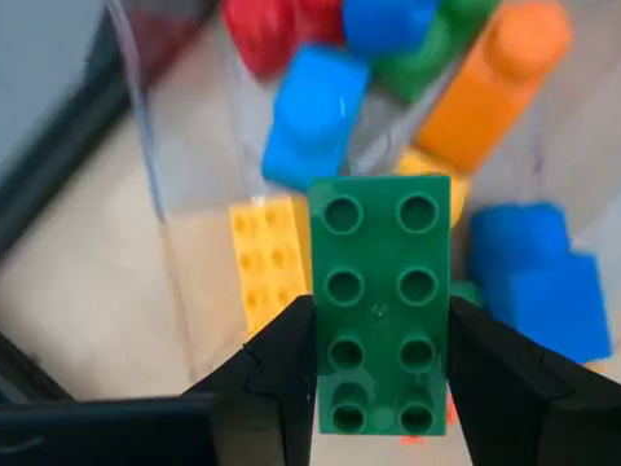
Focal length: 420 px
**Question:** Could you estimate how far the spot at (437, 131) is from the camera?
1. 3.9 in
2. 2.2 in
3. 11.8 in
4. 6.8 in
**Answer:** 4

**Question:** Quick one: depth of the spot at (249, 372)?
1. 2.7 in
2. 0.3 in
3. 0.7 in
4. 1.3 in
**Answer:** 1

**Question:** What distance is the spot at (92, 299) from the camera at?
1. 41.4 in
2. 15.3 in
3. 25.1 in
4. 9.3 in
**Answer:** 4

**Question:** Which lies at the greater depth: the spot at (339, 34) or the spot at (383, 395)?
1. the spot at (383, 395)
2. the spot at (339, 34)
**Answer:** 2

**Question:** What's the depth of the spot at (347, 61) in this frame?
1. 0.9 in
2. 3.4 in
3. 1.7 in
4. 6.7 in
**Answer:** 4

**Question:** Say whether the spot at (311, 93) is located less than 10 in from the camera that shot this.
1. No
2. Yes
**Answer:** 2

